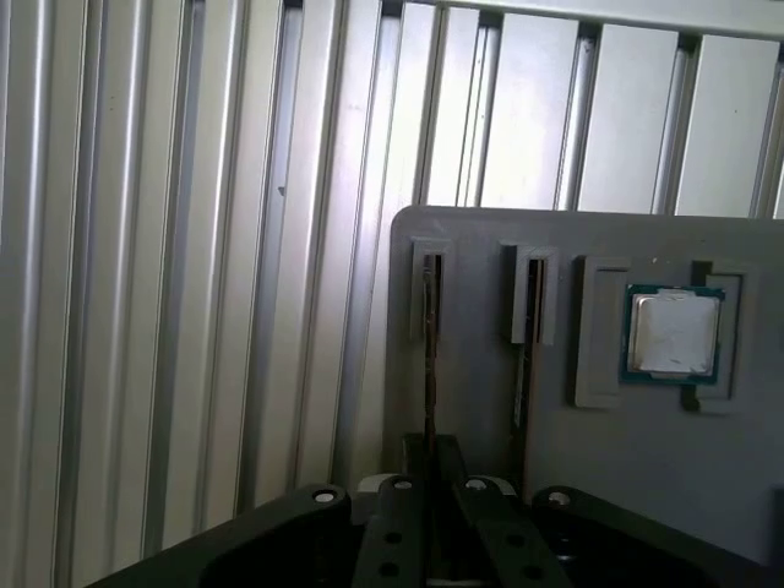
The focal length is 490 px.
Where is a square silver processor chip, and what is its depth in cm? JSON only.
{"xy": [674, 324], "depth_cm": 17.7}
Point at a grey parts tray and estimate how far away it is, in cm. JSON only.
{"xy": [543, 410], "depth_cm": 19.2}
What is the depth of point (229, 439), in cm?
20.4
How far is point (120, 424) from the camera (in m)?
0.205
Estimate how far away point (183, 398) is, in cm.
20.3
